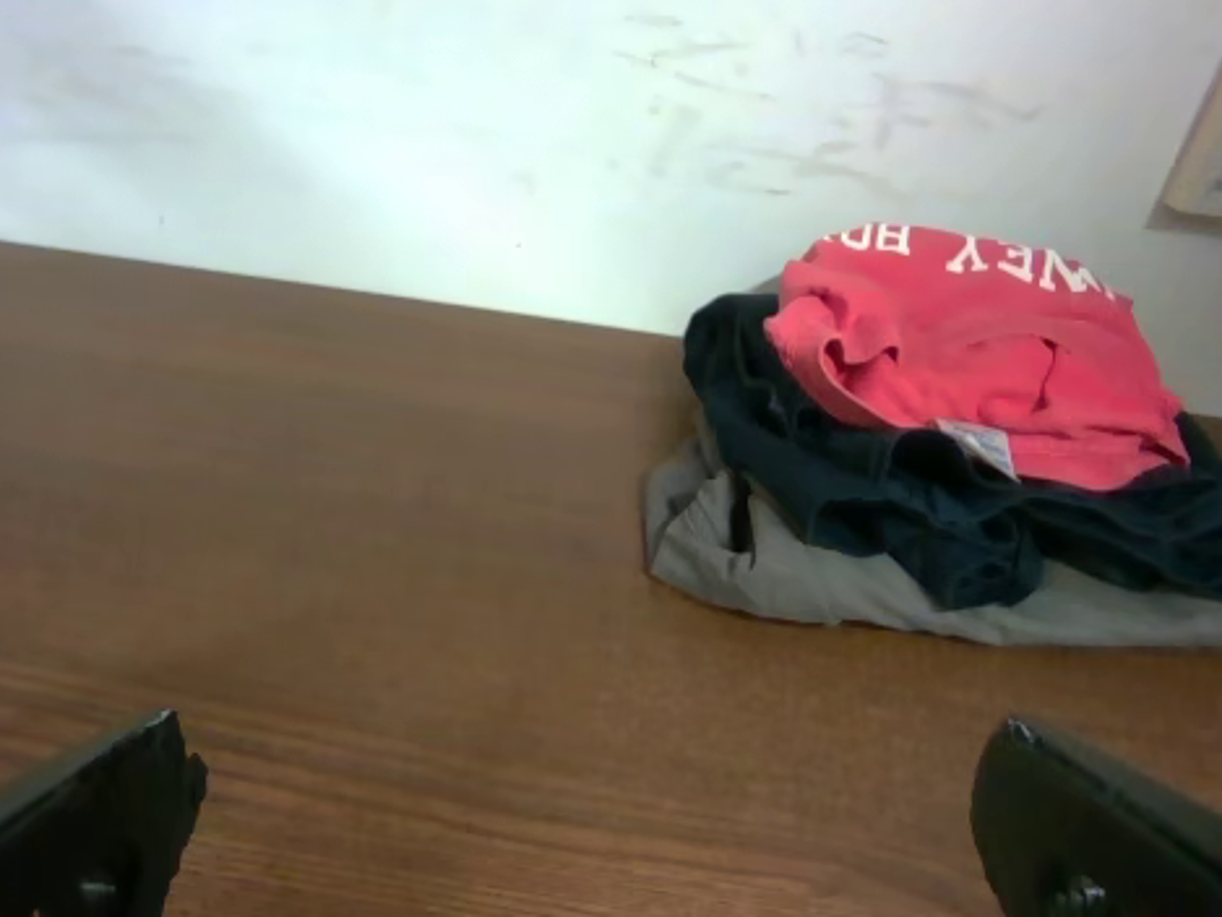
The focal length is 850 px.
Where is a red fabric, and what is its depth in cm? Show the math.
Position in the image: (936, 326)
Opposite edges: (783, 288), (1178, 405)
Size in the image = sqrt((1178 - 783)^2 + (405 - 288)^2) = 412 px
Physical size: about 19.4 cm
Distance from the camera = focal length * physical size / size in the image = 850 * 19.4 / 412 = 40.0 cm
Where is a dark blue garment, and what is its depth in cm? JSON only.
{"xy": [884, 491], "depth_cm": 34.5}
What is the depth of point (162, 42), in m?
0.549
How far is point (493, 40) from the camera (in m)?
0.531
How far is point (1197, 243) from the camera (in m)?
0.557
